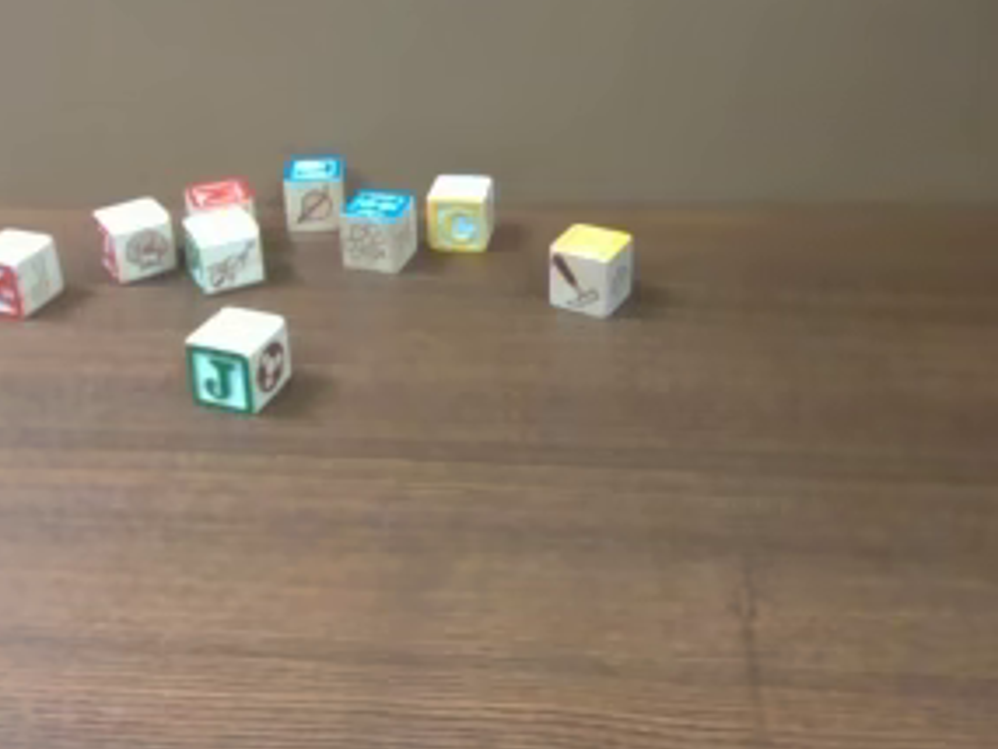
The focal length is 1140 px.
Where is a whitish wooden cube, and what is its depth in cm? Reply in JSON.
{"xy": [15, 267], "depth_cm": 52.4}
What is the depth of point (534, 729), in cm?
31.6
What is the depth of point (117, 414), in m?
0.461
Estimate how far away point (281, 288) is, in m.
0.555
